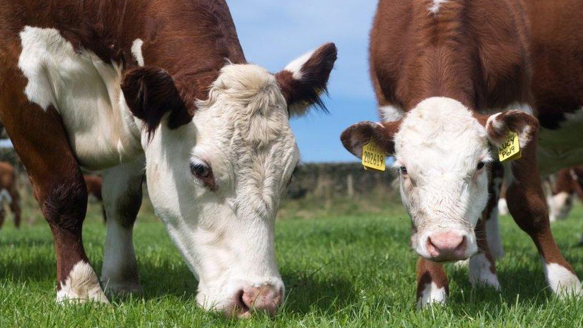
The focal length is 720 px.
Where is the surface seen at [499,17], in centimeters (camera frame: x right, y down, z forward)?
(162, -114, 558)

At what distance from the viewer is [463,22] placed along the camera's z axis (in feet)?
17.1

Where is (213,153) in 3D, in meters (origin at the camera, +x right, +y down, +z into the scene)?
(-0.41, -0.05, 3.76)

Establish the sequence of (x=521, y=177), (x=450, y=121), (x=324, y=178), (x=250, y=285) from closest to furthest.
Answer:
(x=250, y=285)
(x=450, y=121)
(x=521, y=177)
(x=324, y=178)

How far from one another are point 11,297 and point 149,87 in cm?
161

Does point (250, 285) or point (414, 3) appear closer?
point (250, 285)

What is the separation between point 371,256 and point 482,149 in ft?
8.73

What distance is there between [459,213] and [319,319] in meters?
0.98

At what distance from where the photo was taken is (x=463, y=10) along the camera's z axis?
526 centimetres

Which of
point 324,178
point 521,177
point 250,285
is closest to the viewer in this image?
point 250,285

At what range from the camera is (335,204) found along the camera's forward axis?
28.1 m

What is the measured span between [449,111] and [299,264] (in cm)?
247

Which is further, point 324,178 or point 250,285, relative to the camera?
point 324,178

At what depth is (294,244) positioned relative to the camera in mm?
8884

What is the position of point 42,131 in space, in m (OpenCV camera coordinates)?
(-1.55, -0.20, 4.47)

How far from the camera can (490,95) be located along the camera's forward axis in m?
5.33

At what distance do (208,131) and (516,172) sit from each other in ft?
8.15

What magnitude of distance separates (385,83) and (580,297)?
231cm

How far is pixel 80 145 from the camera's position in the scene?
15.6 ft

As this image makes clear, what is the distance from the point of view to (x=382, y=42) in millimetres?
5845

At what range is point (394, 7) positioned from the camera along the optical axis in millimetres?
5938

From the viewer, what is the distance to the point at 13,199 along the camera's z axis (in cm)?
2279
